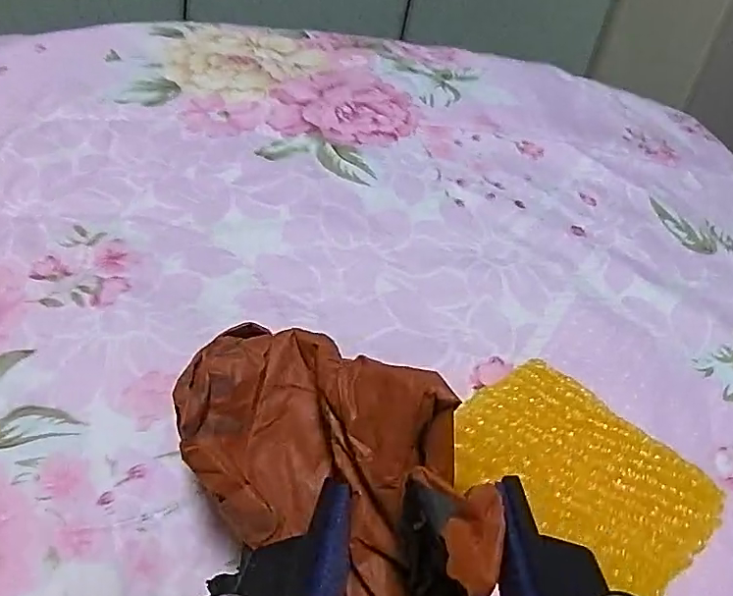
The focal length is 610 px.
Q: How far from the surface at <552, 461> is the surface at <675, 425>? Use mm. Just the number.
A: 71
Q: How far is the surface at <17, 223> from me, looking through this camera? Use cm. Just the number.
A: 21.5
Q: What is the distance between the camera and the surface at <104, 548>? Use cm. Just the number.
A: 13.7
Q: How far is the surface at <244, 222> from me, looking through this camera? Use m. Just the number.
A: 0.234
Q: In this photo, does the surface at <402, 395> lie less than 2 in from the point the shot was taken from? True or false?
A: False.
